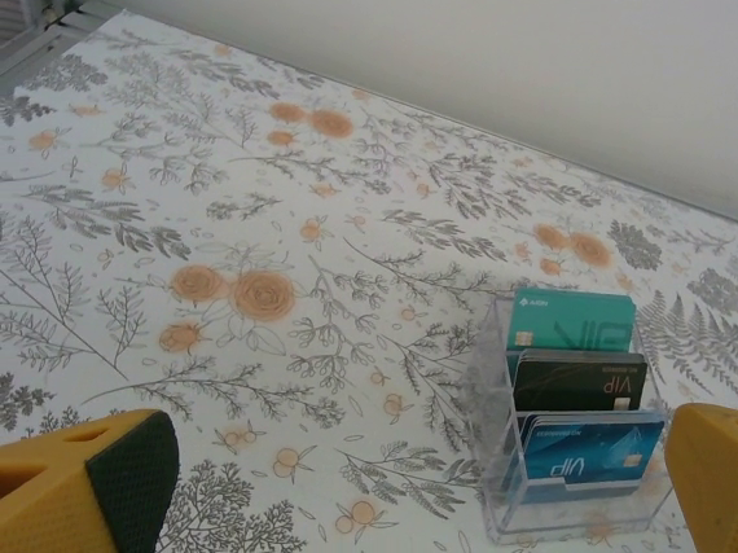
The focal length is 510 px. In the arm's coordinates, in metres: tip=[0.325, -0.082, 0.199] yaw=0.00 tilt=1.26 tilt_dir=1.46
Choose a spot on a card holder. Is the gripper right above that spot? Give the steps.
Card holder: at (525, 510)
Where the gripper would land: below the picture
Gap right in the picture ≈ 0.124 m
Gap up in the picture ≈ 0.054 m
Picture right, in the arm's axes = (cos(yaw), sin(yaw)) = (cos(0.00), sin(0.00)) = (1.000, 0.000)
Picture up, in the arm's axes = (-sin(yaw), cos(yaw)) = (0.000, 1.000)
Move = gap right × picture right + gap up × picture up = 0.124 × (1.000, 0.000) + 0.054 × (0.000, 1.000) = (0.124, 0.054) m
New position = tip + move = (0.325, -0.082) + (0.124, 0.054) = (0.449, -0.028) m
Distance to move = √(0.124² + 0.054²) = 0.135 m
Lined up (within 0.02 m)? 0.135 ≥ 0.02, so no
